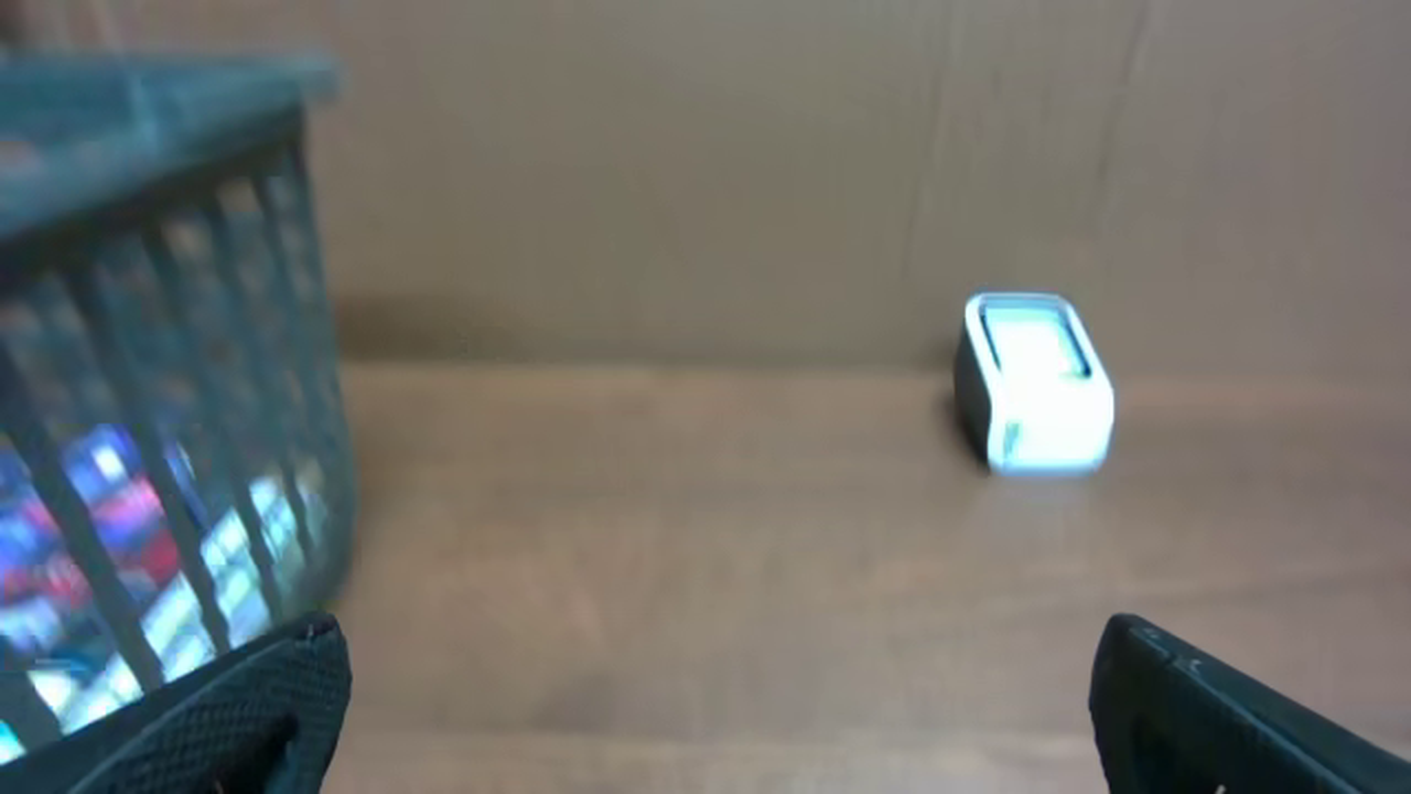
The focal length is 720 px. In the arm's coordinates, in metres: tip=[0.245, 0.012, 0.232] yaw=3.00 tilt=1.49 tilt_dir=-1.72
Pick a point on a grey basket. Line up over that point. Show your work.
Grey basket: pixel (179, 495)
Where the gripper would land: below the image
Error right in the image ≈ -0.198 m
Error up in the image ≈ 0.150 m
Image right, in the arm's axes = (cos(yaw), sin(yaw)) = (cos(3.00), sin(3.00)) = (-0.990, 0.141)
Image up, in the arm's axes = (-sin(yaw), cos(yaw)) = (-0.141, -0.990)
Move = error right × image right + error up × image up = -0.198 × (-0.990, 0.141) + 0.150 × (-0.141, -0.990) = (0.175, -0.176) m
New position = tip + move = (0.245, 0.012) + (0.175, -0.176) = (0.420, -0.164) m
Length of the move = √(0.175² + (-0.176)²) = 0.248 m
Lined up before moving (within 0.02 m)? 0.248 ≥ 0.02, so no
